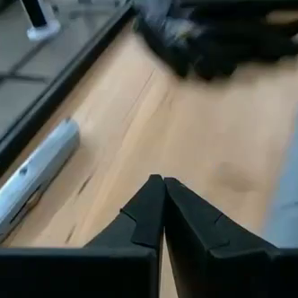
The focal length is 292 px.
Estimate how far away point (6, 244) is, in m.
0.229
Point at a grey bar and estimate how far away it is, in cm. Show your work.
Pixel: (24, 187)
Edges: (10, 176), (38, 200)
Apparent size = √((38 - 10)² + (200 - 176)²) = 37 px
Physical size ≈ 3.2 cm
Depth = focal length · physical size / apparent size = 292 · 3.2 / 37 = 25.3 cm
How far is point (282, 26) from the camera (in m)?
0.349
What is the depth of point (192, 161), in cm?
25.6
